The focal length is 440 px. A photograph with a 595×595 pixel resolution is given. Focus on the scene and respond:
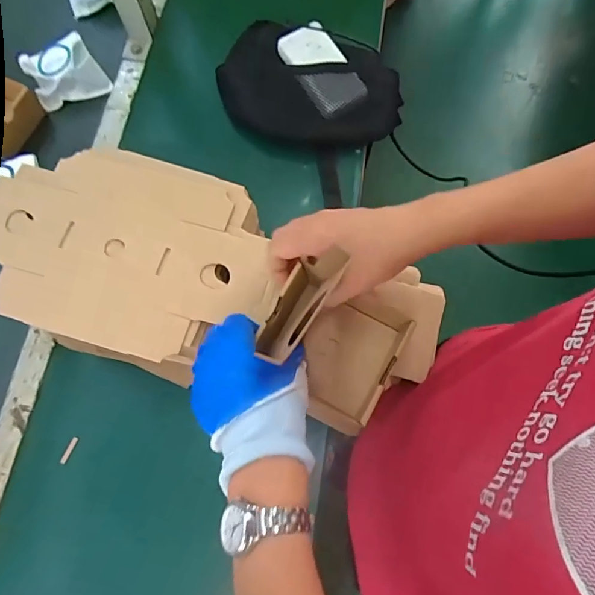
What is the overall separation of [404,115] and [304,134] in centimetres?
117.9

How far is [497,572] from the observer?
189 millimetres

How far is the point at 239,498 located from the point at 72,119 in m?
0.667

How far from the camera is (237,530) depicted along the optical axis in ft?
0.873

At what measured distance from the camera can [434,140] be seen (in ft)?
5.478

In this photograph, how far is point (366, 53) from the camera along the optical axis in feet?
2.121

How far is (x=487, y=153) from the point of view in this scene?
1.644 metres

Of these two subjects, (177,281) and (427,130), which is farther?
(427,130)

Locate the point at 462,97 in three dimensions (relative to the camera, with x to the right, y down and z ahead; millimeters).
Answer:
(603, -731, 1609)

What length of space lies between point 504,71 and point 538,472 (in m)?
1.729

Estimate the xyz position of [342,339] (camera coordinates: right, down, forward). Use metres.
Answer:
(0.041, 0.039, 0.406)

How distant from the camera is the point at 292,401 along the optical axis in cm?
30.3

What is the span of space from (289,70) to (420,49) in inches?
45.14

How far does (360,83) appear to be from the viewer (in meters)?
0.616

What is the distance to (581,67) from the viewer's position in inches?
57.63

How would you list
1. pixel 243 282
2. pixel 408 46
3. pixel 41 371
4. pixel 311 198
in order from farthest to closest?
pixel 408 46 → pixel 311 198 → pixel 41 371 → pixel 243 282

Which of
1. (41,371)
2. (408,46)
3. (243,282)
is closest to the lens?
(243,282)

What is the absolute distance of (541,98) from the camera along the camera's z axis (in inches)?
61.40

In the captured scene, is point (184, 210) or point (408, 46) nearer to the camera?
point (184, 210)

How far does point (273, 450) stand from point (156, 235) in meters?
0.263

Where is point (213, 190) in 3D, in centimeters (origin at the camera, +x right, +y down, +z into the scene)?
(-8.9, -11.3, 46.4)

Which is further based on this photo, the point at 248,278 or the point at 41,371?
the point at 41,371

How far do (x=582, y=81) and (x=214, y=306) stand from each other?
1662 mm
